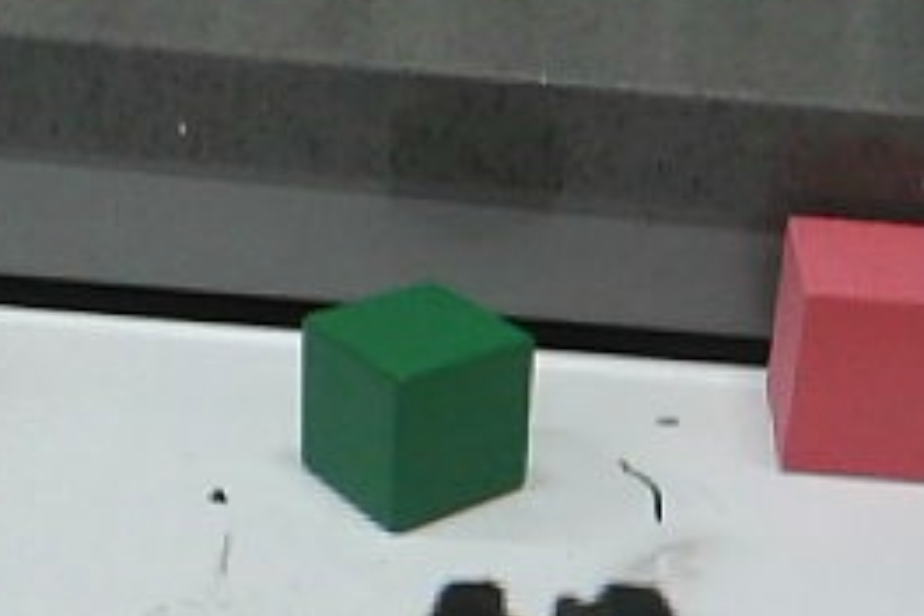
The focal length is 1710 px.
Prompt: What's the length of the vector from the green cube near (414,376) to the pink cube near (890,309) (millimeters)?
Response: ~142 millimeters

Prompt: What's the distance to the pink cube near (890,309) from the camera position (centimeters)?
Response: ~50.0 centimeters

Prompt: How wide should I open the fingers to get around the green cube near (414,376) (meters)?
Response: ~0.064 meters

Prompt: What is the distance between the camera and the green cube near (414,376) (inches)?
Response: ~18.2 inches

